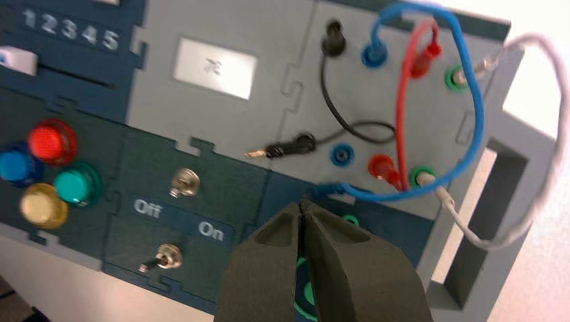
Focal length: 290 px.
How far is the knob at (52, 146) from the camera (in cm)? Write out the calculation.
True size ≈ 3.1 cm
Opposite edges: (52, 119), (52, 165)
Apparent size = 165 − 119 = 46 px
Distance = focal length × true size ÷ apparent size = 290 × 3.1 ÷ 46 = 19.5 cm
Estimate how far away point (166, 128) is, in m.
0.18
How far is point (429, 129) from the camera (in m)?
0.15
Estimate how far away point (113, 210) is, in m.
0.19
